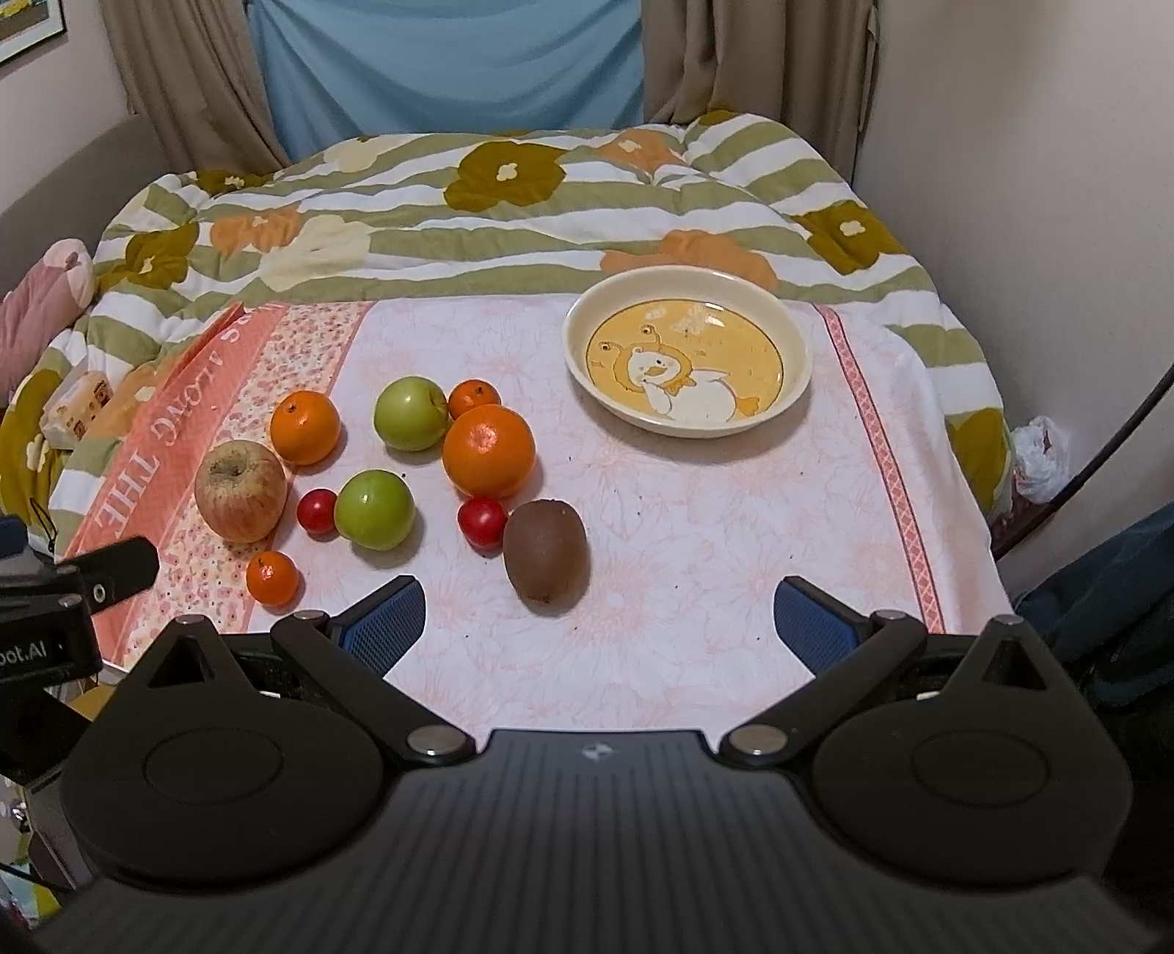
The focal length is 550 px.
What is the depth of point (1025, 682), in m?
0.06
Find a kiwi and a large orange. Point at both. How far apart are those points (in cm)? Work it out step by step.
Kiwi: at (544, 544), depth ≈ 30.9 cm
Large orange: at (486, 455), depth ≈ 33.7 cm
Offset across the image ≈ 6.4 cm
Depth offset = 33.7 - 30.9 = 2.8 cm
Straight-line distance = √(offset across the image² + depth offset²) = √(6.4² + 2.8²) = 7.0 cm
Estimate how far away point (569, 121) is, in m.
1.41
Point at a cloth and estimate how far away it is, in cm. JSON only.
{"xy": [213, 111], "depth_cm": 106.5}
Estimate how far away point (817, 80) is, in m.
1.14
